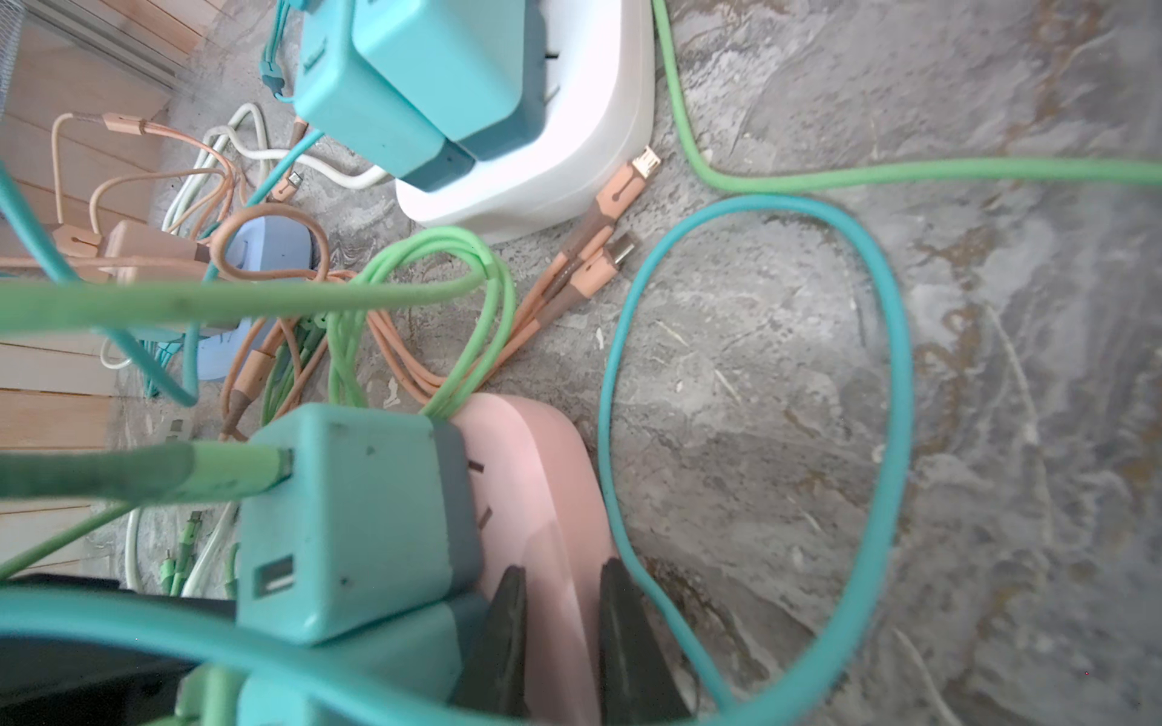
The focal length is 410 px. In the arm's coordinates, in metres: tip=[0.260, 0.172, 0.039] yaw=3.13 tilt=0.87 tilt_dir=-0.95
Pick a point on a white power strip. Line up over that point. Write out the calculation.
White power strip: at (566, 158)
Where the gripper would land: (548, 587)
Error right in the image: about 0.005 m
Error up in the image: about 0.105 m
Image right, in the arm's axes = (cos(yaw), sin(yaw)) = (cos(3.13), sin(3.13)) = (-1.000, 0.012)
Image up, in the arm's axes = (-sin(yaw), cos(yaw)) = (-0.012, -1.000)
Move = error right * image right + error up * image up = 0.005 * (-1.000, 0.012) + 0.105 * (-0.012, -1.000) = (-0.006, -0.105) m
New position = tip + move = (0.260, 0.172) + (-0.006, -0.105) = (0.254, 0.067) m
Length of the move = sqrt((-0.006)^2 + (-0.105)^2) = 0.105 m
Lined up before the move (within 0.02 m)? 0.105 >= 0.02, so no
